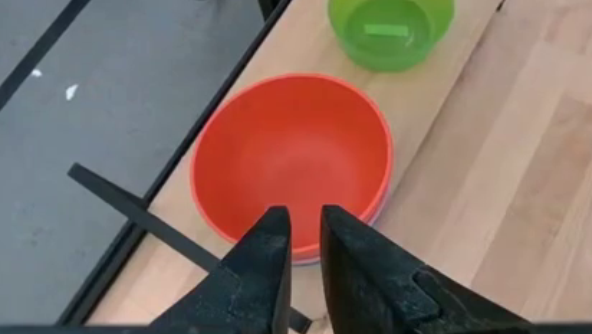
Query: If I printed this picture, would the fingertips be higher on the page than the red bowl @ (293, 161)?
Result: No.
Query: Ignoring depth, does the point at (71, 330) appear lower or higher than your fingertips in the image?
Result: In the image, the point at (71, 330) appears lower than the fingertips.
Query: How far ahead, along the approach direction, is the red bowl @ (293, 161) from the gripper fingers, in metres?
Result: 0.269 metres more.
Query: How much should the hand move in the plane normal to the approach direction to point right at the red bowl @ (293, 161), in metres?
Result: The gripper should go 0.011 metres right and 0.093 metres down.
